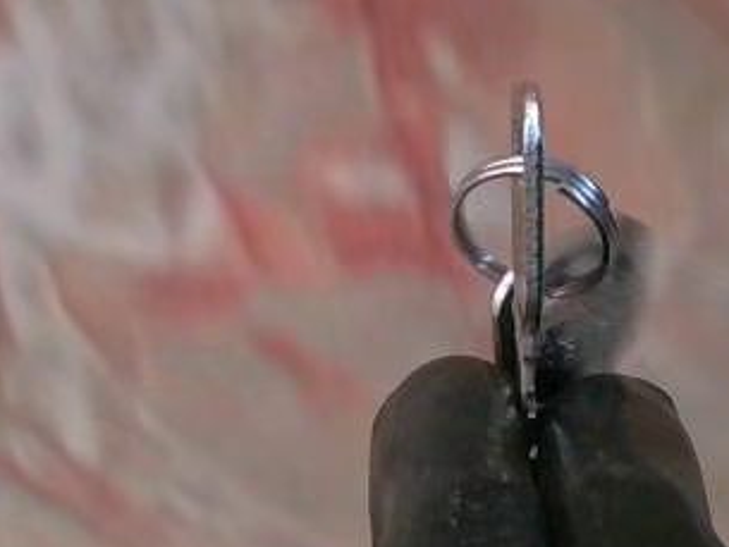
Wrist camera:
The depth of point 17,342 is 37.4cm.
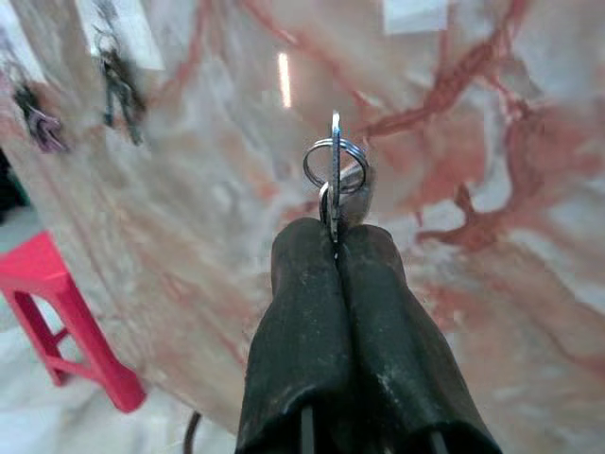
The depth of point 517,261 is 23.9cm.
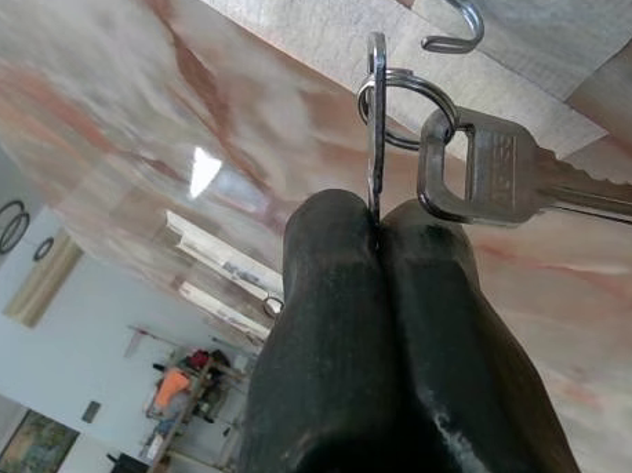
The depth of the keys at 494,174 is 9.6cm.
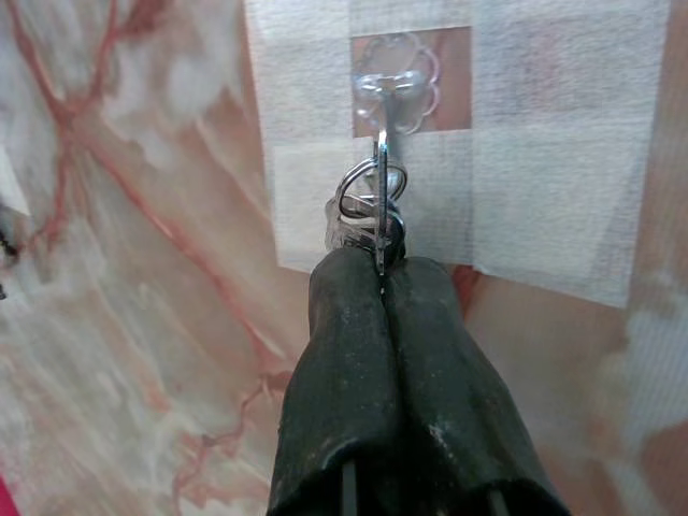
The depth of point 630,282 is 9.4cm.
